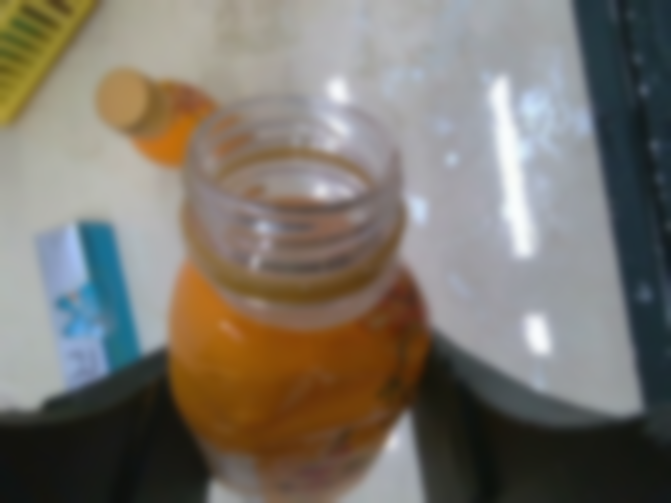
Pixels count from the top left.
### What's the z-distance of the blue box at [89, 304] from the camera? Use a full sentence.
The scene depth at the blue box at [89, 304] is 350 millimeters.

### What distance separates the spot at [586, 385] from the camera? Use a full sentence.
The camera sees the spot at [586, 385] at a depth of 308 millimeters.

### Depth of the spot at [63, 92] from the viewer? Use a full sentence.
Relative to the camera, the spot at [63, 92] sits at a depth of 400 millimeters.

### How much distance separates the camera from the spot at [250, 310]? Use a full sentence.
The spot at [250, 310] appears at a camera distance of 72 millimeters.

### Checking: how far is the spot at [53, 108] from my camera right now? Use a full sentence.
The estimated depth of the spot at [53, 108] from the camera is 403 millimeters.

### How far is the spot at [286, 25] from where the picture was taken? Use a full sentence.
The spot at [286, 25] lies at roughly 357 millimeters from the camera.

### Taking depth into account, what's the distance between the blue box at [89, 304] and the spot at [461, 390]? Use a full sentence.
The segment joining the blue box at [89, 304] and the spot at [461, 390] has a length of 361 millimeters.

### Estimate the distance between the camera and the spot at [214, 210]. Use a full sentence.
Measured from the camera, the spot at [214, 210] is 64 millimeters away.

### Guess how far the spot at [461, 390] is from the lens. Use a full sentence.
Along the camera's viewing axis, the spot at [461, 390] is 82 millimeters out.

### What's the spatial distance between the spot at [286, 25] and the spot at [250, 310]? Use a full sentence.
The distance separating the spot at [286, 25] and the spot at [250, 310] is roughly 356 millimeters.

